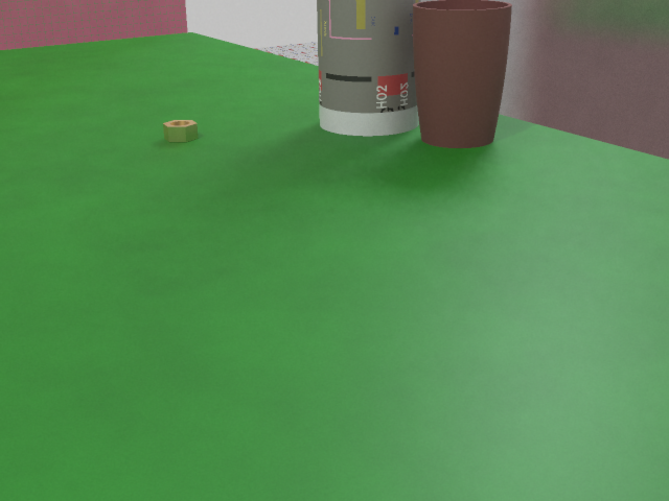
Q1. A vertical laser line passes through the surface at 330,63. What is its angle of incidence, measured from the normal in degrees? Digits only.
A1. 90

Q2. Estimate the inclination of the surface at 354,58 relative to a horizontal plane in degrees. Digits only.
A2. 90

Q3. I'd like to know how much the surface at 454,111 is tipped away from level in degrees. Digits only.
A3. 83

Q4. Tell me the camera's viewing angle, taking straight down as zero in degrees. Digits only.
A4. 68

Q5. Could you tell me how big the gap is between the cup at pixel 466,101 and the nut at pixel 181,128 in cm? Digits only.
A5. 14.1

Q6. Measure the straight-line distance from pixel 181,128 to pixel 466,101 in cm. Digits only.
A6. 17.9

